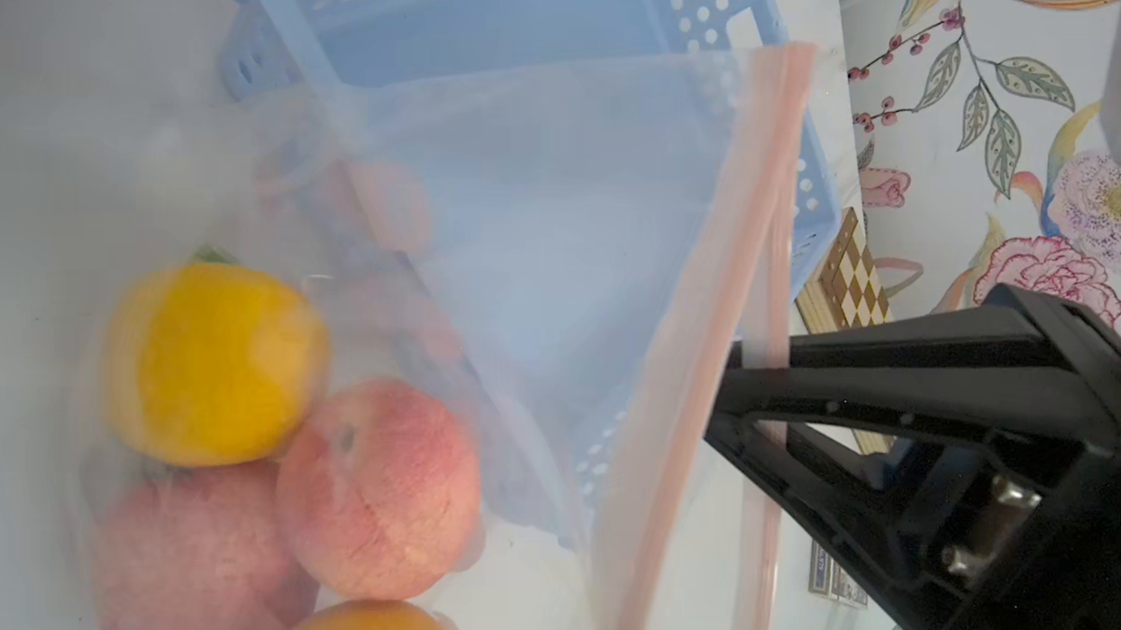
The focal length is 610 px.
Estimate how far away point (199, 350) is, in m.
0.156
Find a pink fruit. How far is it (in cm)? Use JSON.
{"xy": [378, 474], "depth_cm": 16.2}
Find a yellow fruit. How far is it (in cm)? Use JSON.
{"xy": [215, 339], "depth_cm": 15.8}
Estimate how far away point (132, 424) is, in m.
0.161
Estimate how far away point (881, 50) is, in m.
0.745
